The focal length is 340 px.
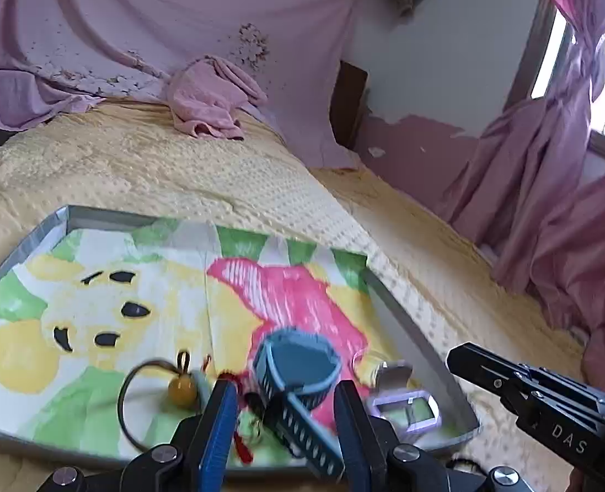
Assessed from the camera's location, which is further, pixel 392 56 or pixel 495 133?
pixel 392 56

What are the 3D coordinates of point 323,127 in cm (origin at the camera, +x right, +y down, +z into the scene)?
(10.6, -58.9, 161.3)

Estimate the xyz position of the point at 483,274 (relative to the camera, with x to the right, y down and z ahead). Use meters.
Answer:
(0.506, 0.061, 0.852)

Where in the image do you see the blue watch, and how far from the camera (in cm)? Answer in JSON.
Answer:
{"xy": [294, 374], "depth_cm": 19.2}

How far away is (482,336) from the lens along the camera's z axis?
556 millimetres

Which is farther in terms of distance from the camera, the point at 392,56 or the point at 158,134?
the point at 392,56

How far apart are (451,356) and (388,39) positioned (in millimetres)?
1948

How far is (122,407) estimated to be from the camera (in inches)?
6.11

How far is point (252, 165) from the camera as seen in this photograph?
0.776 meters

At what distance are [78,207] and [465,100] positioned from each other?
54.37 inches

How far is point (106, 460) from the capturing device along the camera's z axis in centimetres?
10.2

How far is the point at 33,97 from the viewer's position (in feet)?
2.578

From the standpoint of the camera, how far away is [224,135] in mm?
951

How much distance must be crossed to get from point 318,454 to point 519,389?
110 mm

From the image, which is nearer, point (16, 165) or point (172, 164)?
point (16, 165)

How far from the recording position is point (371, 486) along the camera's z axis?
0.061 meters

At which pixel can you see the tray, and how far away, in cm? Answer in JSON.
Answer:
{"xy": [424, 354], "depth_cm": 28.9}

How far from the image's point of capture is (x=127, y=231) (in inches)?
12.17

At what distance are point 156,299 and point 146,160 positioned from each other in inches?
16.83
